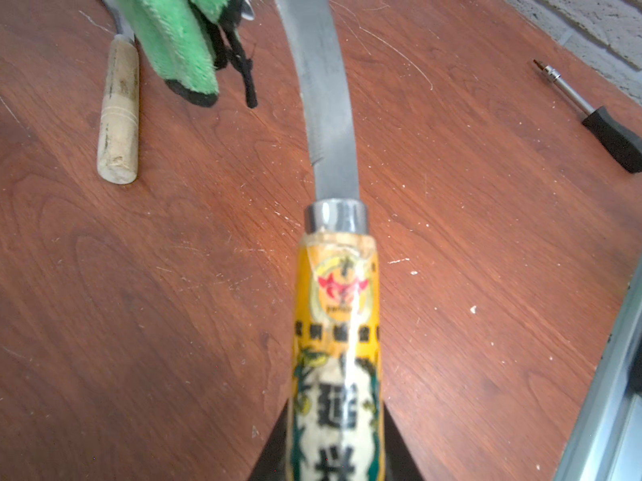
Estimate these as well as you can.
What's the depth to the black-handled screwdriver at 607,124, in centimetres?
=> around 30.1 centimetres
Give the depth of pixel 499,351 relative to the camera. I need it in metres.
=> around 0.203 metres
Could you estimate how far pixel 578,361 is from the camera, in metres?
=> around 0.208 metres
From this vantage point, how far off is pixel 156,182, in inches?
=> around 8.7 inches
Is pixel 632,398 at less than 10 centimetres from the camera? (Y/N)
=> N
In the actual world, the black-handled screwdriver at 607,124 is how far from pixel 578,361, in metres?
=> around 0.269 metres
